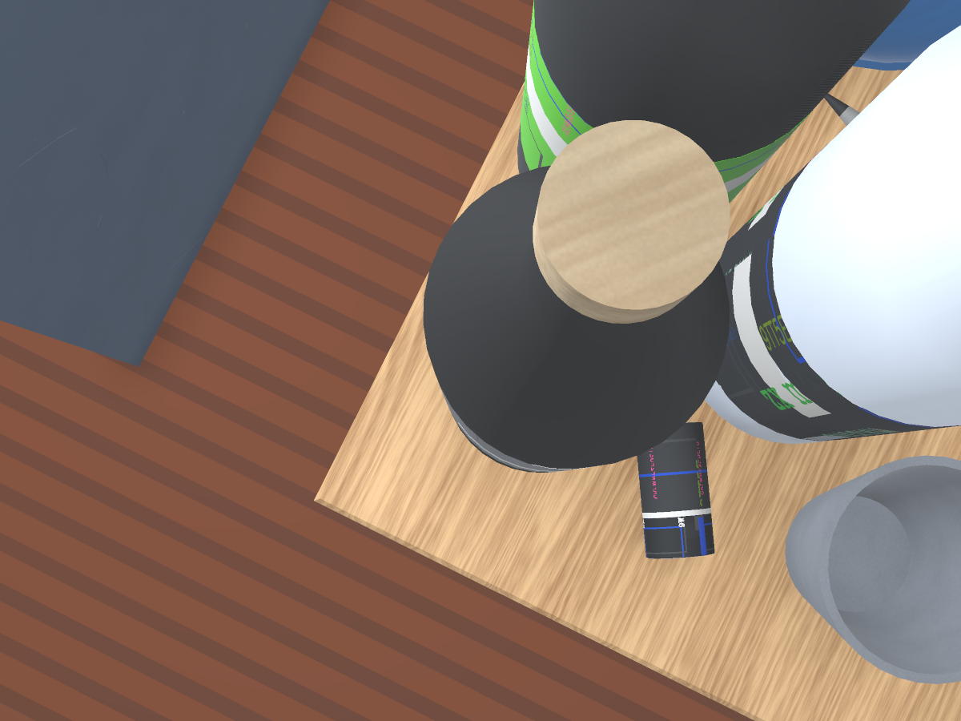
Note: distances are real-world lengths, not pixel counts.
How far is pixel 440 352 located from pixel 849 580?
252 mm

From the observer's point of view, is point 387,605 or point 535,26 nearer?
point 535,26

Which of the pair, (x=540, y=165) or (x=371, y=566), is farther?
(x=371, y=566)

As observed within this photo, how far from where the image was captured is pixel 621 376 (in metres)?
0.265

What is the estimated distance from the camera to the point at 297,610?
1148mm

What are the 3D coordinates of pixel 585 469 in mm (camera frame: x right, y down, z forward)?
(41, 43, 489)

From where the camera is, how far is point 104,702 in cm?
114.0

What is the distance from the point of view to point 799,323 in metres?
0.326

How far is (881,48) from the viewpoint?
0.485m

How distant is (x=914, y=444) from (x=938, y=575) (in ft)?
0.185

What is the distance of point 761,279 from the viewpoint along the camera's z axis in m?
0.354

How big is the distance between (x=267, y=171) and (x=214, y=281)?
0.386ft

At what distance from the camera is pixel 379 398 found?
49.2 cm

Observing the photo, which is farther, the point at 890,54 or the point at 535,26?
the point at 890,54

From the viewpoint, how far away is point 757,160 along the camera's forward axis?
36.2 centimetres

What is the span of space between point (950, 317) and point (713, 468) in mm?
244

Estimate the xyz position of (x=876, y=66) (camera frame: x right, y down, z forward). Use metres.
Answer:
(0.149, -0.111, 0.468)
